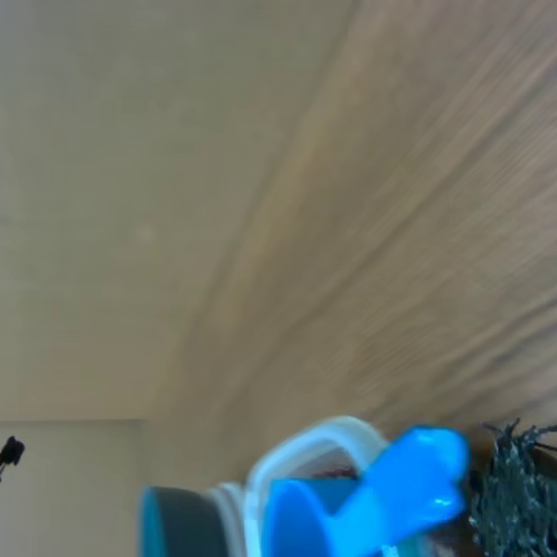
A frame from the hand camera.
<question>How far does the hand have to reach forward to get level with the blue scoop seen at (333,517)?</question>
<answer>Roughly 2.9 in.</answer>
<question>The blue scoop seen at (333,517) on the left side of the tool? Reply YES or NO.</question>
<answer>NO</answer>
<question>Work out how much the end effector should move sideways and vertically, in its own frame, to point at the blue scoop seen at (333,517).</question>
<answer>Right 1.4 in, down 4.0 in.</answer>
